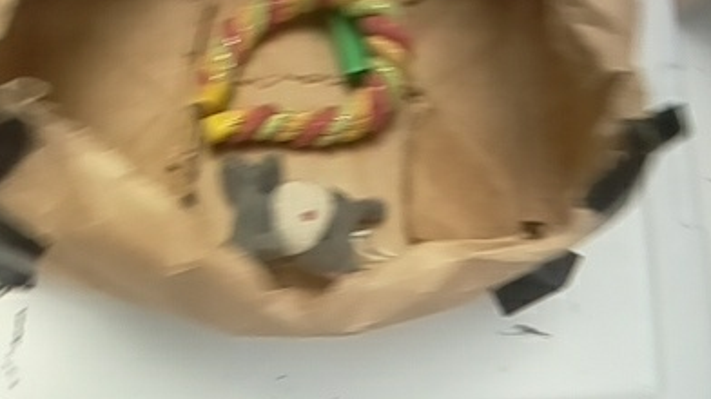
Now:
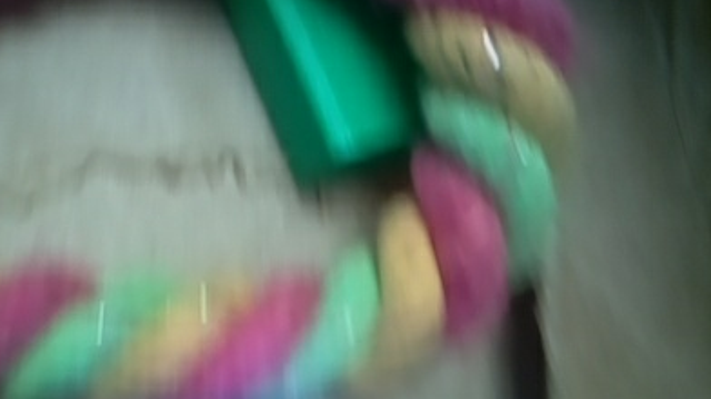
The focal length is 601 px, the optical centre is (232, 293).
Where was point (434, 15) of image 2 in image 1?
[374, 37]
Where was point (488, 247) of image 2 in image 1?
[384, 98]
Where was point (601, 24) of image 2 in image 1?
[481, 32]
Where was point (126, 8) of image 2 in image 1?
[302, 31]
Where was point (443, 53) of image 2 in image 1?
[375, 46]
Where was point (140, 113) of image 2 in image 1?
[302, 63]
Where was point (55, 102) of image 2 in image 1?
[278, 59]
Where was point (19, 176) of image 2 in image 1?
[267, 79]
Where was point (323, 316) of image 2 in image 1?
[341, 116]
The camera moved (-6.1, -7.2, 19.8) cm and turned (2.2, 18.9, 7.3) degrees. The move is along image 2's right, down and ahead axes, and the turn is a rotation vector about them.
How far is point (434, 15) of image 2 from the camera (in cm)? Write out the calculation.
In image 1: (374, 37)
Lens distortion: too large to triangulate
Depth ≈ 6.5 cm
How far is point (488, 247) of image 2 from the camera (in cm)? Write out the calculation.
In image 1: (384, 98)
Lens distortion: small
Without the rotation = (384, 98) rotated by (-2.2, -18.9, -7.3) degrees = (159, 122)
Shift in x = 159 − 488 = -329 px
Pixels from centre = 159 − 232 = -73 px
Depth = (focal length × move right − pixels from centre × move ahead) / shift = (601 × (-6.1) − (-73) × 19.8) / (-329) = (-3666.1 − (-1445.4)) / (-329) = -2220.7 / (-329) = 6.7 cm
